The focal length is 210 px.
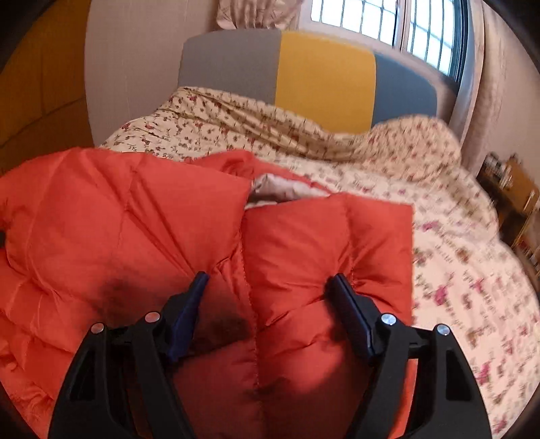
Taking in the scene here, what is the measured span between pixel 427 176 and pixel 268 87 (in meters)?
0.705

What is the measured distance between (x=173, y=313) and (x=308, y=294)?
6.8cm

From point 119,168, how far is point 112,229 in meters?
0.050

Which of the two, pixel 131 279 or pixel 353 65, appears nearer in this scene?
pixel 131 279

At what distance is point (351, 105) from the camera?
63.1 centimetres

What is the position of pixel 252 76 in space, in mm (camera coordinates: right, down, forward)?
(-61, -528, 592)

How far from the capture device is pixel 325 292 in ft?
0.347

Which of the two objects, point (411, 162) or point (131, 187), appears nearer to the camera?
point (131, 187)

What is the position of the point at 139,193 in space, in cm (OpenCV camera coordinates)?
(-8.7, -2.2, 11.8)

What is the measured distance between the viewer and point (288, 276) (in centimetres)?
10.9

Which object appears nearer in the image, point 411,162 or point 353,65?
point 353,65

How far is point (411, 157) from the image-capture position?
2.218 ft

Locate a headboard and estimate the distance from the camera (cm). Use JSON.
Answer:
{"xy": [323, 84], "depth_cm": 59.9}

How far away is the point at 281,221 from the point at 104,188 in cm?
12.5

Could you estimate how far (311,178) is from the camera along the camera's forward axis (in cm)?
36.9

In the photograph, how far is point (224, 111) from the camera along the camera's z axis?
2.071ft

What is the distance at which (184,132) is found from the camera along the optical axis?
1.932ft

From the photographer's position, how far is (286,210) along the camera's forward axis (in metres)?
0.121
